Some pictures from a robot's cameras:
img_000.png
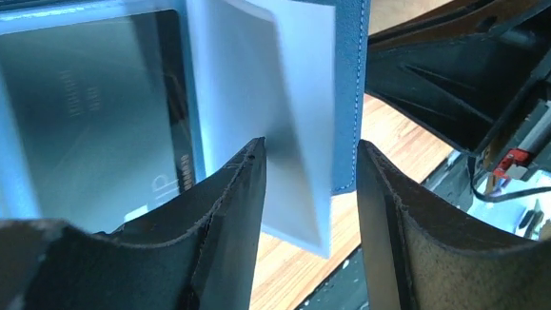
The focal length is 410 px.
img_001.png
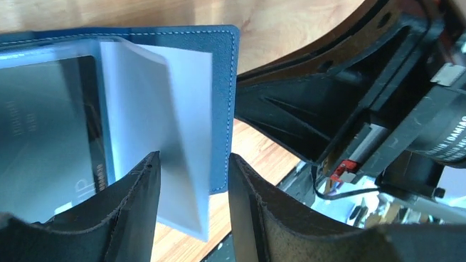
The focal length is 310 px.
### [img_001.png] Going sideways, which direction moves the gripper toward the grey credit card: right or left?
left

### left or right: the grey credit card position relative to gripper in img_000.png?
left

